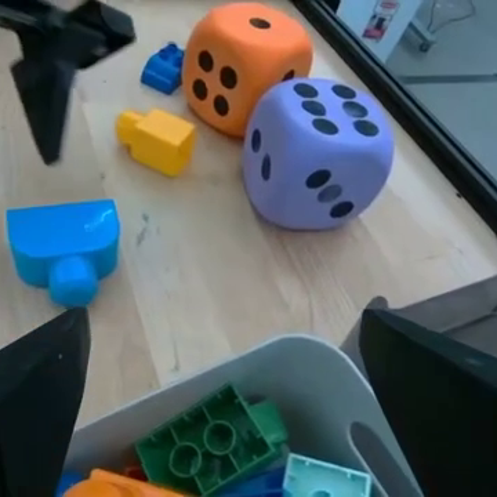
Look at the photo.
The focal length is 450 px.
Q: If someone at the camera is told to take the rightmost of the two, which do they pick, the small dark-blue block located at 160,76 or the orange block located at 249,46?
A: the orange block
Q: Drawing a vertical line through the small dark-blue block located at 160,76, how many of the orange block located at 249,46 and the small dark-blue block located at 160,76 lie strictly to its left in the picture: one or none?
A: none
Q: In a mirrored copy of this image, which would be further right, the small yellow plastic block located at 158,135 or the sky-blue plastic block located at 65,234?
A: the sky-blue plastic block
Q: Is the sky-blue plastic block located at 65,234's pixel column index in the image higher than the small yellow plastic block located at 158,135's?
A: no
